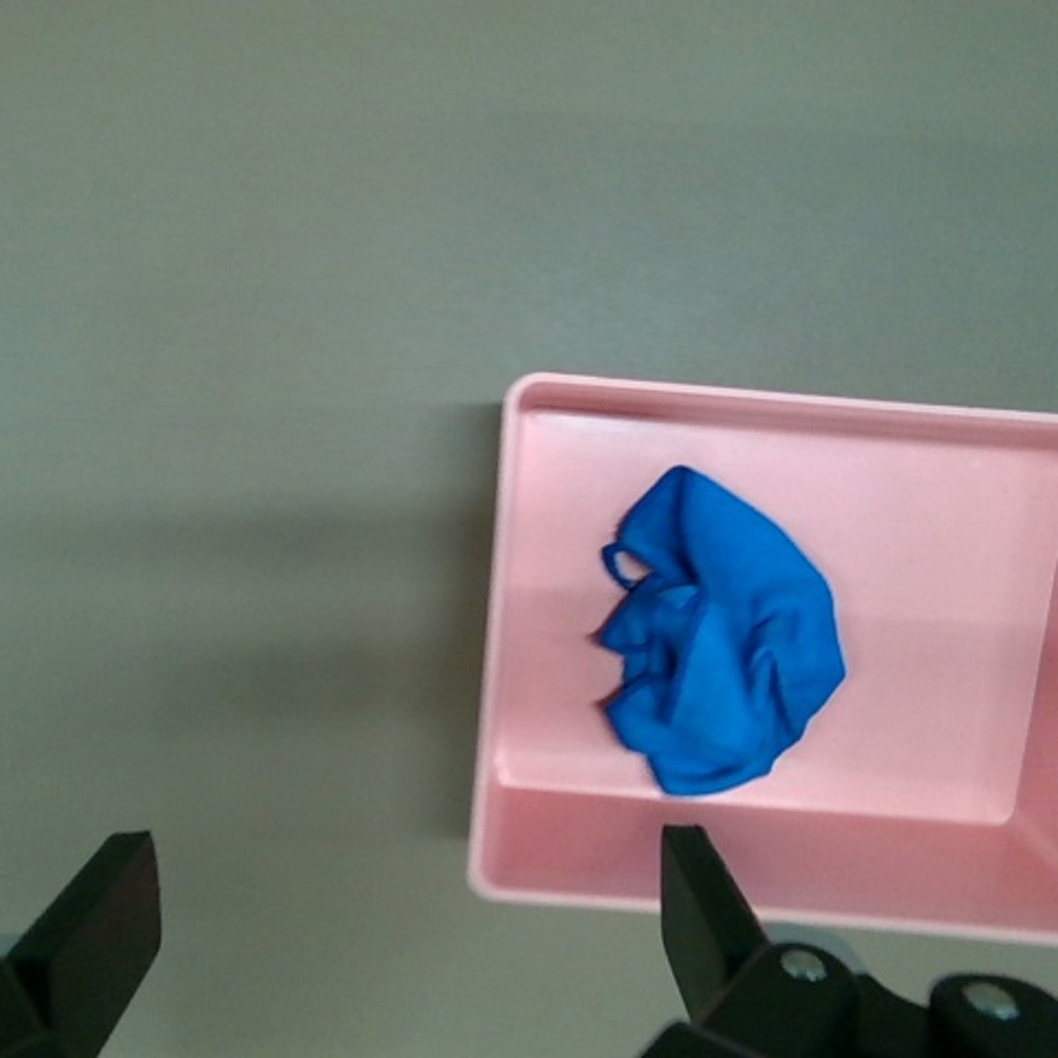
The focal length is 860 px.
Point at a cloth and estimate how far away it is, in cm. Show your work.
Pixel: (726, 640)
Opposite edges: (607, 544), (800, 737)
Span in the image = √((800 - 607)² + (737 - 544)²) = 273 px
Real span ≈ 14.9 cm
Distance = focal length · real span / span in the image = 860 · 14.9 / 273 = 46.9 cm
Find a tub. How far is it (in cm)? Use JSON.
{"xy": [516, 849], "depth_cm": 43.6}
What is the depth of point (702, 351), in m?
0.46
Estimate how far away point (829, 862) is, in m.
0.44
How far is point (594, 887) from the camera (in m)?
0.41
